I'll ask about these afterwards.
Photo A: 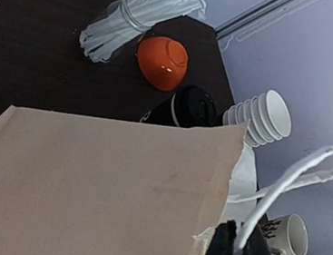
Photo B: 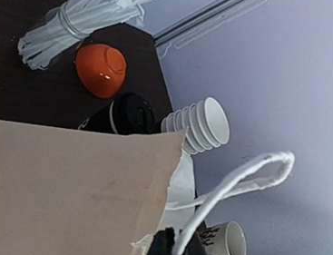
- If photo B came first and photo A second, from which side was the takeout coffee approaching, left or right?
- Left.
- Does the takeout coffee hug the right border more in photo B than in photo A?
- No.
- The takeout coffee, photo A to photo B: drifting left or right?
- Left.
